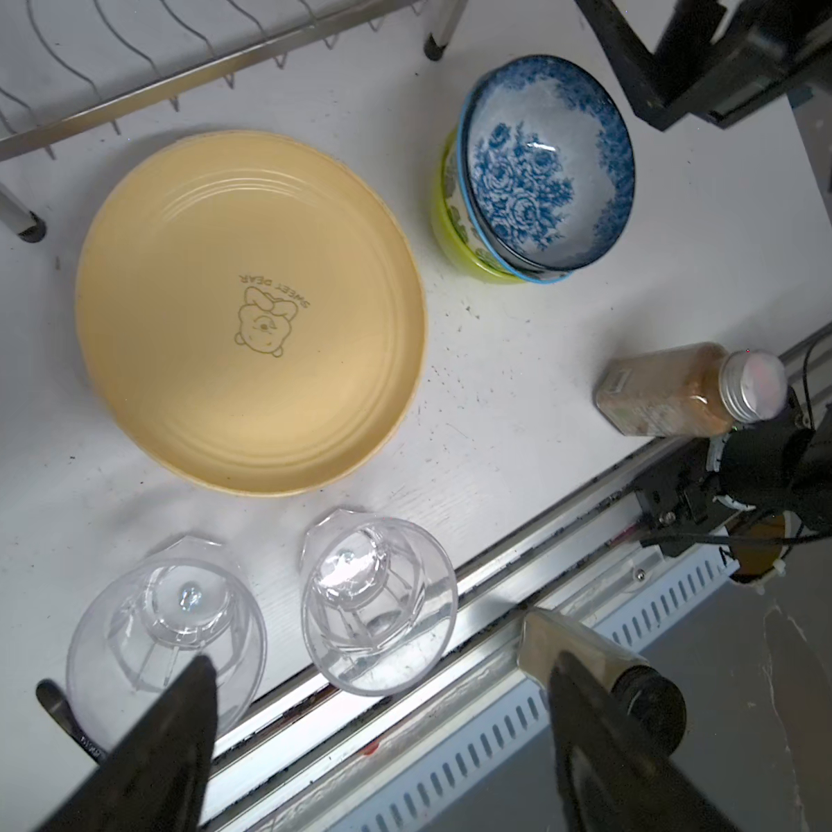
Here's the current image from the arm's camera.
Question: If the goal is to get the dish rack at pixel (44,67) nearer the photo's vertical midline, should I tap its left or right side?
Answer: Left.

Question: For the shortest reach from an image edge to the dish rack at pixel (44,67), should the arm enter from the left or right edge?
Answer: Left.

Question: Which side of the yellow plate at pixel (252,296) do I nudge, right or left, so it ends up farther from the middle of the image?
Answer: Right.

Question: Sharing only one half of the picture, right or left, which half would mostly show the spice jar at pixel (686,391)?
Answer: Right.

